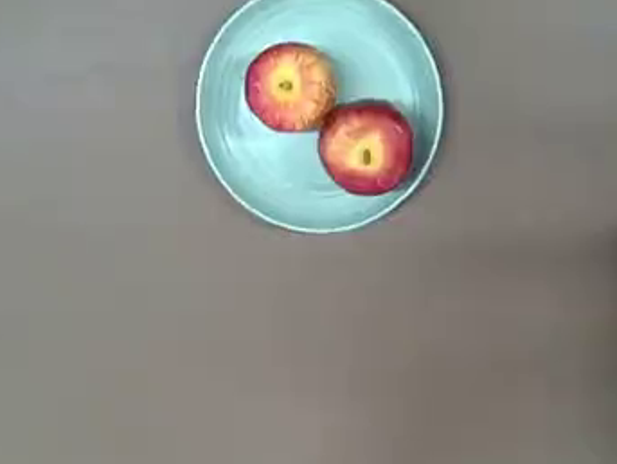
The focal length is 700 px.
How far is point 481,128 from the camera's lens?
584 mm

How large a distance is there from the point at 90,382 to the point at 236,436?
5.70 inches

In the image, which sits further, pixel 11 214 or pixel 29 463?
pixel 29 463

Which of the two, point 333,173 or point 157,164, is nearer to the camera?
point 333,173

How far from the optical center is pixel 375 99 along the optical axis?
0.577 metres

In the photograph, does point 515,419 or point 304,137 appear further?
point 515,419

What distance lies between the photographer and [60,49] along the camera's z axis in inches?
23.47

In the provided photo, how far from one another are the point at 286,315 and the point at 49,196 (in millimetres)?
232

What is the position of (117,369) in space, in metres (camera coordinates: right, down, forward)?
(-0.176, 0.128, 0.652)

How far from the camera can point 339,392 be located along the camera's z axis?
641 millimetres

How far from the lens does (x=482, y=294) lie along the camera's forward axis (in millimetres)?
612

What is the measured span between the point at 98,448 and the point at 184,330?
5.98 inches

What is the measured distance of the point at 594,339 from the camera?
2.010 feet

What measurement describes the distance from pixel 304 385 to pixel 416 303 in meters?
0.129

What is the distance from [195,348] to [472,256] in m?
0.264

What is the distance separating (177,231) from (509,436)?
360mm

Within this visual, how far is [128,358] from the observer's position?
25.54 inches

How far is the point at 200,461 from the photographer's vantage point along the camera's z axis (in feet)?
2.183

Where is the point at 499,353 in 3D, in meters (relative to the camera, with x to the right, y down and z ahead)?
(0.173, 0.111, 0.622)

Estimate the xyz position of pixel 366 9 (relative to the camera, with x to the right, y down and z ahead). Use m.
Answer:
(0.046, -0.175, 0.557)

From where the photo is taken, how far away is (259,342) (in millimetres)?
636

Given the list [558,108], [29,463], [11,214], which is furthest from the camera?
[29,463]

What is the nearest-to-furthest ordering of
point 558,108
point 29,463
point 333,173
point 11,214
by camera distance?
point 333,173 < point 558,108 < point 11,214 < point 29,463
